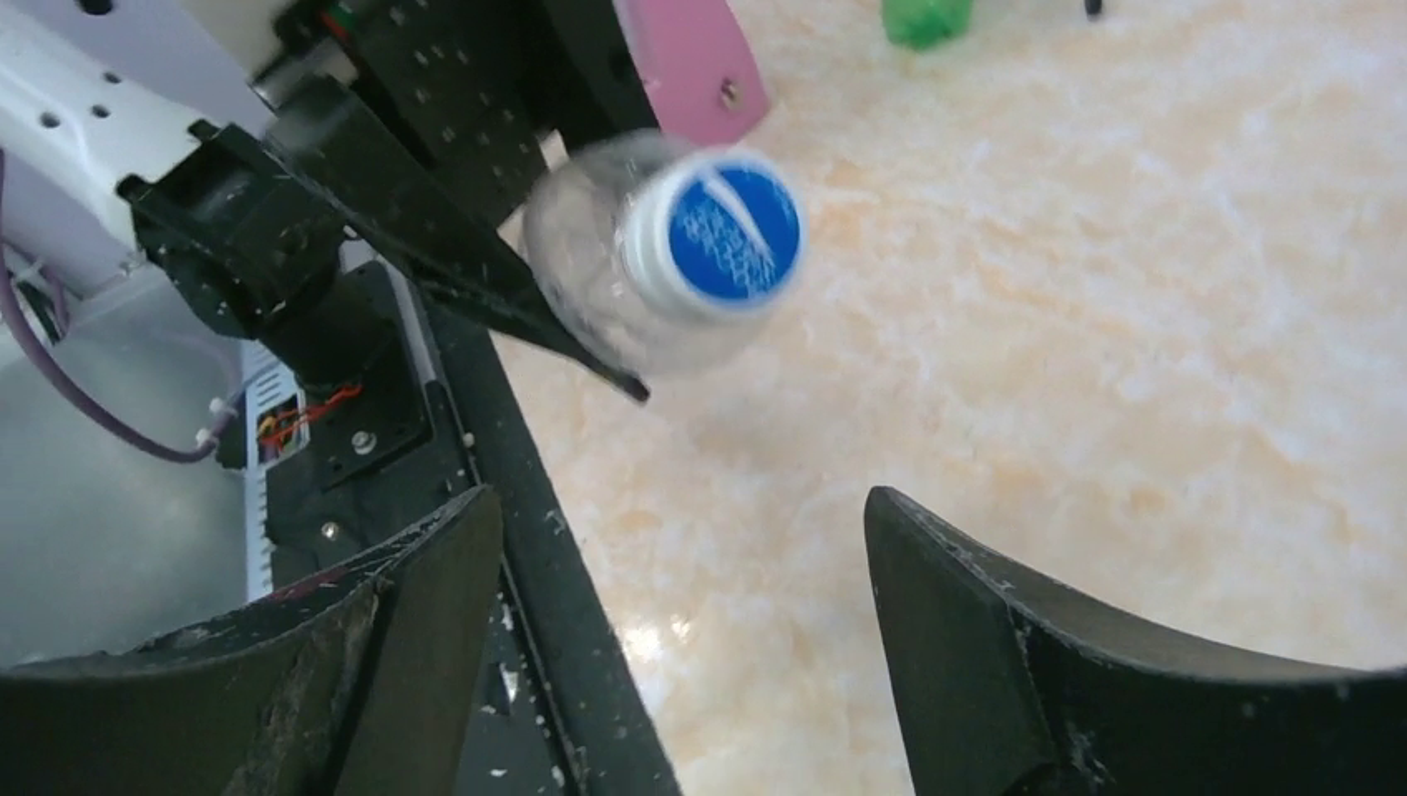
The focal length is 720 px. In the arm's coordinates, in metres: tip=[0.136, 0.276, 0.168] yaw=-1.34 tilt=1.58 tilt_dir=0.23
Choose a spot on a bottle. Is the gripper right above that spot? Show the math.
Bottle: pixel (661, 219)
Going straight down, the gripper lands at: (800, 728)
Gap right in the picture ≈ 0.010 m (measured in the arm's xy plane; from this camera angle, the point appears left of the landing spot)
Gap up in the picture ≈ 0.021 m
Picture right, in the arm's axes = (cos(yaw), sin(yaw)) = (cos(-1.34), sin(-1.34)) = (0.229, -0.973)
Picture up, in the arm's axes = (-sin(yaw), cos(yaw)) = (0.973, 0.229)
Move = gap right × picture right + gap up × picture up = 0.010 × (0.229, -0.973) + 0.021 × (0.973, 0.229) = (0.023, -0.005) m
Goal = tip + move = (0.136, 0.276) + (0.023, -0.005) = (0.159, 0.271) m
Distance to move = √(0.023² + (-0.005)²) = 0.024 m
Lined up (within 0.02 m)? 0.024 ≥ 0.02, so no
